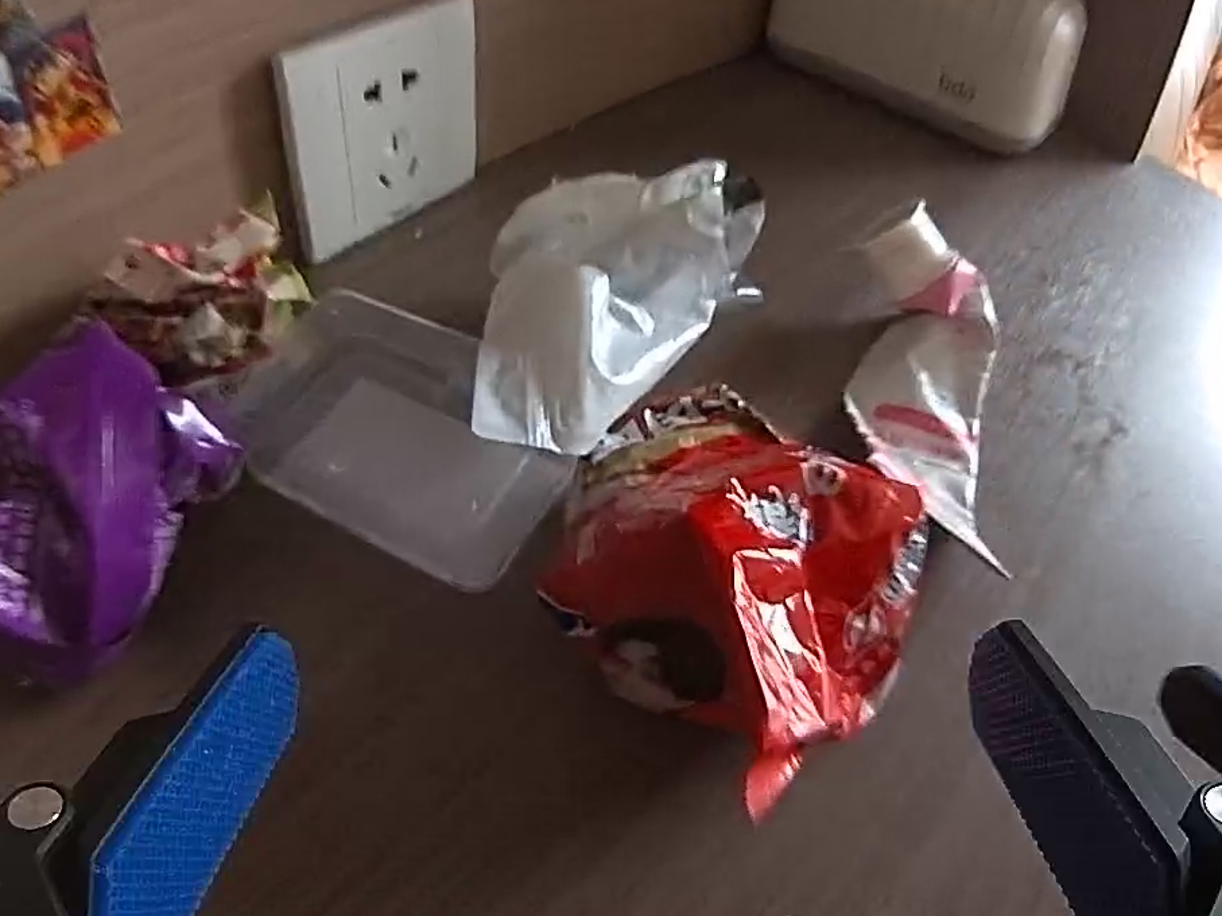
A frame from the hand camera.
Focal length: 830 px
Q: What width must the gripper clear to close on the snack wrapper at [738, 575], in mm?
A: 82mm
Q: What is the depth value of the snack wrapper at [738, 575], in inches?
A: 5.6in
